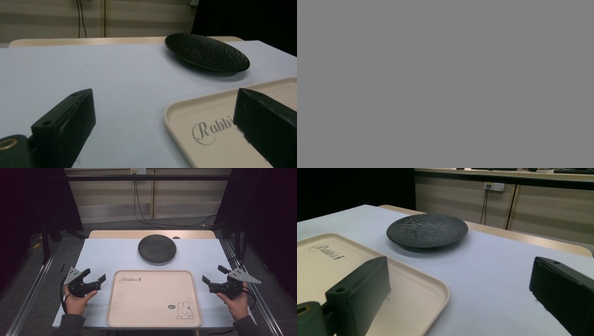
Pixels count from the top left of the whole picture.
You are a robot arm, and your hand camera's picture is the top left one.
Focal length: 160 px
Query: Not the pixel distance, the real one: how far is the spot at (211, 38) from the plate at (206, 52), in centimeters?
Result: Approximately 7.8 cm.
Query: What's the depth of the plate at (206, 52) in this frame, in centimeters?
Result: It's 42.4 cm away.
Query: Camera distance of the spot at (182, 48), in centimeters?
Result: 41.5 cm from the camera.
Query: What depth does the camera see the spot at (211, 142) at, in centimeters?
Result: 19.3 cm or so.
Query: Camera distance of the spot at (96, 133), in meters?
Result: Its depth is about 0.182 m.
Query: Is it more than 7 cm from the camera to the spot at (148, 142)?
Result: Yes
